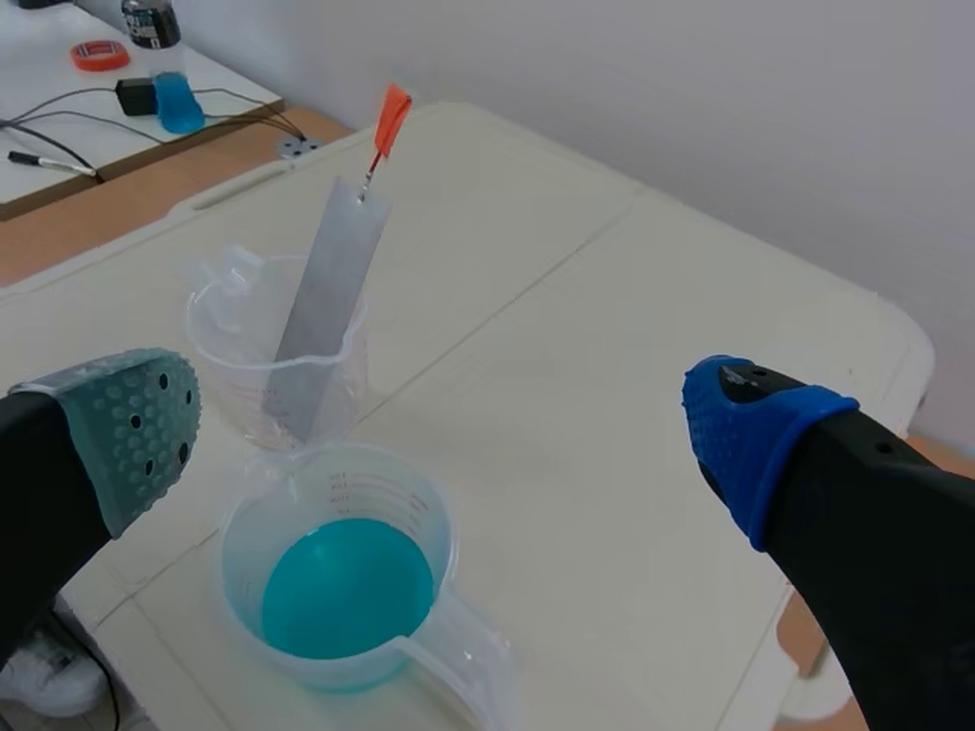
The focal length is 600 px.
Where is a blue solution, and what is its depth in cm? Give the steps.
Position in the image: (177, 110)
Opposite edges: (157, 112), (192, 95)
Span in pixels = √((192 − 157)² + (112 − 95)²) = 39 px
Real span ≈ 6.4 cm
Distance = focal length × real span / span in pixels = 600 × 6.4 / 39 = 98.5 cm
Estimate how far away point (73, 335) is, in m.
0.399
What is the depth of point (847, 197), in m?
0.585
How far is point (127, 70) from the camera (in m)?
1.079
